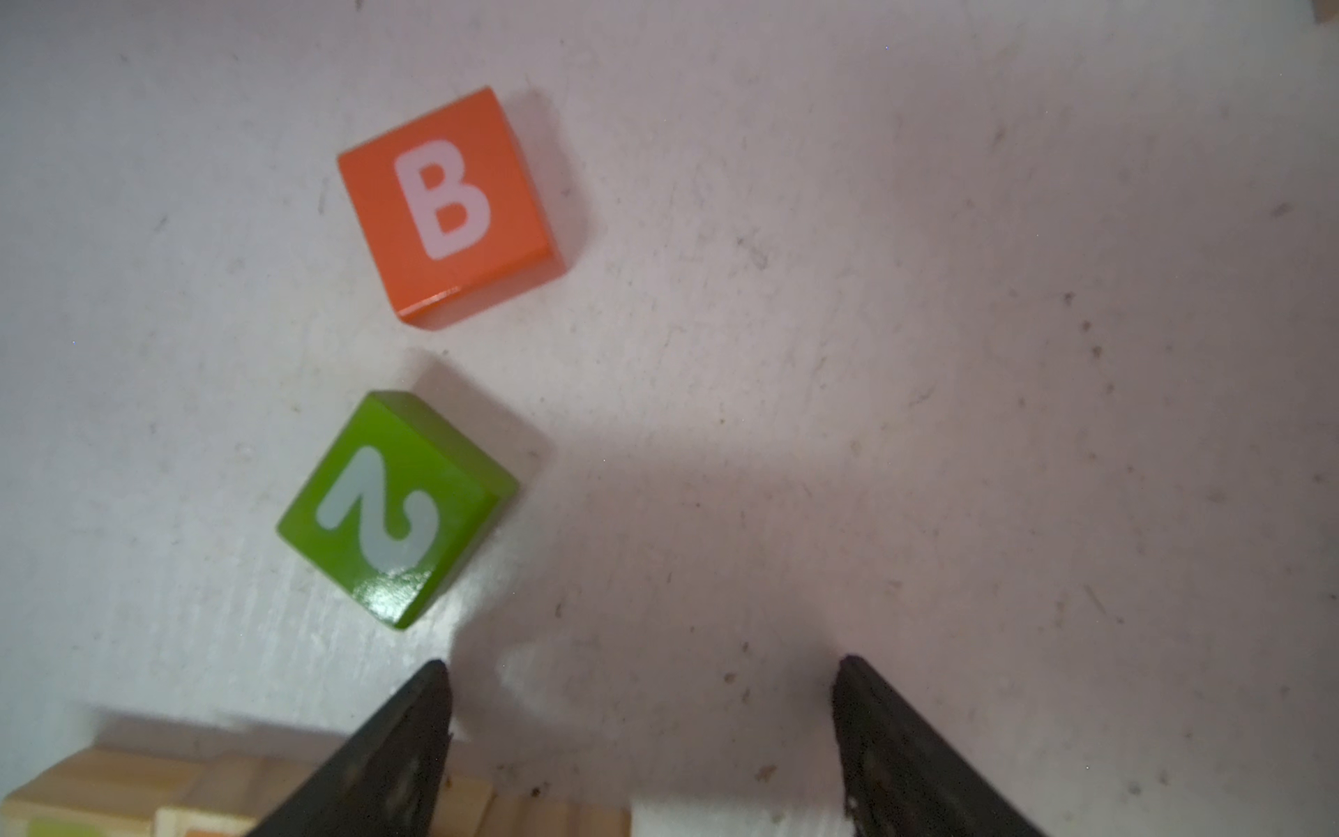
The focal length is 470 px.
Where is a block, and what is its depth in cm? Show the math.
Location: (402, 498)
Edges: (328, 451), (460, 559)
Size in the image = √((460 − 328)² + (559 − 451)²) = 171 px
Real size ≈ 3.0 cm
Distance = focal length × real size ÷ size in the image = 470 × 3.0 ÷ 171 = 8.2 cm
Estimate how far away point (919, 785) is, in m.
0.067
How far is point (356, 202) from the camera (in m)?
0.086
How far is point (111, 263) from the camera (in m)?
0.099
